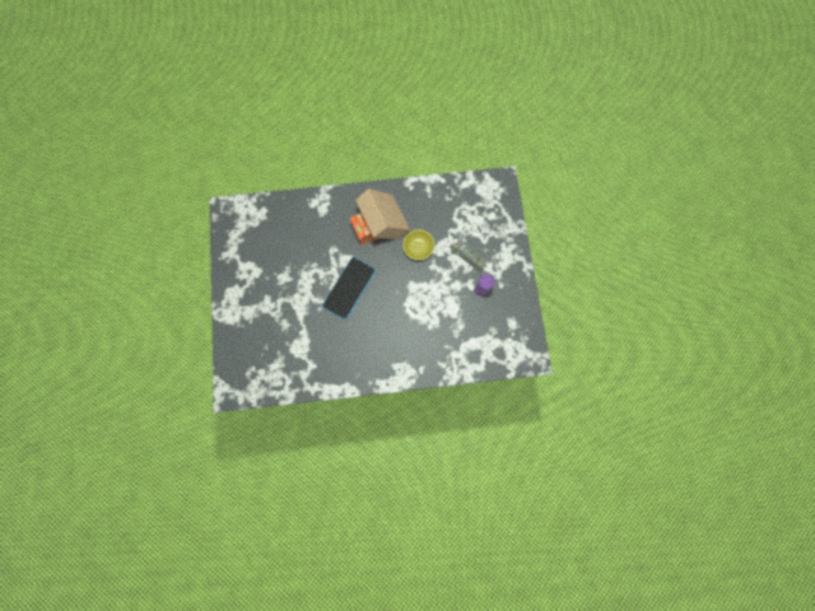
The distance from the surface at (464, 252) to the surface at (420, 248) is 10.8 cm.
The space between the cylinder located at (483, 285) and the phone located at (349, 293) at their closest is 24.1 cm.
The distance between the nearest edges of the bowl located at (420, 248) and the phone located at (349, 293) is 8.2 cm.
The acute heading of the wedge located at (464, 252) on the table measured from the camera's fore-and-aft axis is 51°.
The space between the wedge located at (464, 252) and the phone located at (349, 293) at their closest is 19.0 cm.
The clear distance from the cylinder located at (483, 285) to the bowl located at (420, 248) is 12.8 cm.
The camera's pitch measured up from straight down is 11°.
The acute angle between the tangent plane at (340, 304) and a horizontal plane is 0°.
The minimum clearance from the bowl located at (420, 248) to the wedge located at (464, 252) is 4.1 cm.
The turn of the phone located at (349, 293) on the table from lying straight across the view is 60°.
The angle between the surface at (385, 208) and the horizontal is 53°.
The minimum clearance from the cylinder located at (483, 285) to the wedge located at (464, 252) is 2.5 cm.
